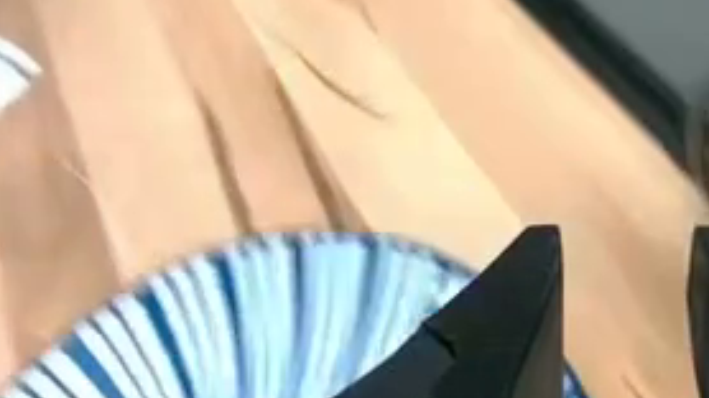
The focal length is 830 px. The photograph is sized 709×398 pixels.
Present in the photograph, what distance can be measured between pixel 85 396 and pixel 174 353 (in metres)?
0.030

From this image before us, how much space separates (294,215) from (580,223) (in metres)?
0.108

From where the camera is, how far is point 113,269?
0.339 metres

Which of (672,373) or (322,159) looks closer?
(672,373)

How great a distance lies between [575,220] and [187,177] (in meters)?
0.163

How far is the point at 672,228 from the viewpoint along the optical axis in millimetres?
248

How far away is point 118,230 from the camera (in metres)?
0.350

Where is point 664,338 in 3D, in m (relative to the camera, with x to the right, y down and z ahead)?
(0.090, 0.041, 0.231)

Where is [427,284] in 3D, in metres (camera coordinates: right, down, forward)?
(0.024, 0.027, 0.263)

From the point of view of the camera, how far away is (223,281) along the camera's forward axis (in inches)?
11.43

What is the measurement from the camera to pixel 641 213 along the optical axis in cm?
25.5

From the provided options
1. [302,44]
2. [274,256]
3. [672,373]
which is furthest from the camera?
[302,44]

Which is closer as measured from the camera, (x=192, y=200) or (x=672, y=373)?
(x=672, y=373)

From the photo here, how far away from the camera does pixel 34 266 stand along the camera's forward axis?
0.357 m

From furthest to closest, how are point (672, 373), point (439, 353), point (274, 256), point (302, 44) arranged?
point (302, 44) → point (274, 256) → point (672, 373) → point (439, 353)

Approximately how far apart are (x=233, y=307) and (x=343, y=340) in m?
0.041

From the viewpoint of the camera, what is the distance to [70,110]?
0.406m

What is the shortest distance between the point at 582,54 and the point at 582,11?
0.077 feet

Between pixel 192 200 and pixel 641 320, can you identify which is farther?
pixel 192 200

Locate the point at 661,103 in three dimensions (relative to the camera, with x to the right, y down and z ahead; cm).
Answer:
(10.7, -3.3, 27.4)

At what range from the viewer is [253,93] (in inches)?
14.26

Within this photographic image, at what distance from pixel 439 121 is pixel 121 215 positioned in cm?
13.4

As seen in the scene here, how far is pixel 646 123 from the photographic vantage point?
0.272 m
